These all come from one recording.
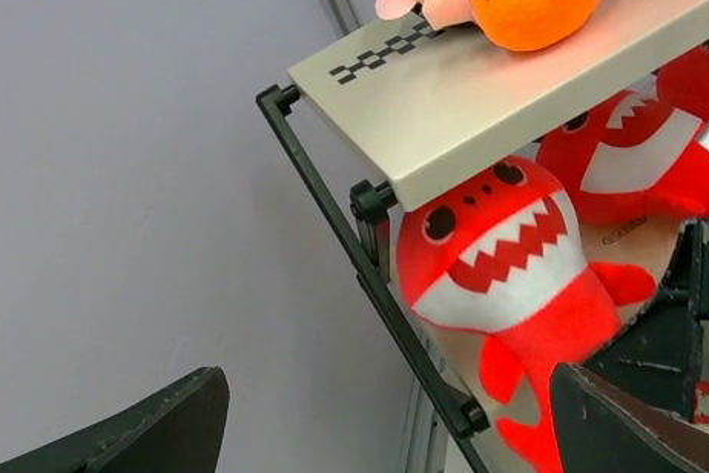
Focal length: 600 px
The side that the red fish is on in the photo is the right.
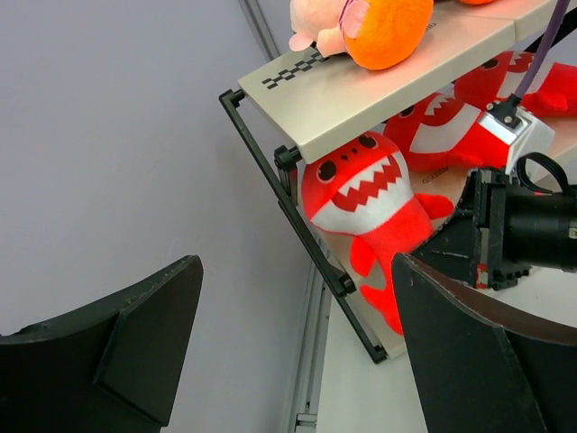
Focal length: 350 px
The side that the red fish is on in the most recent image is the right.
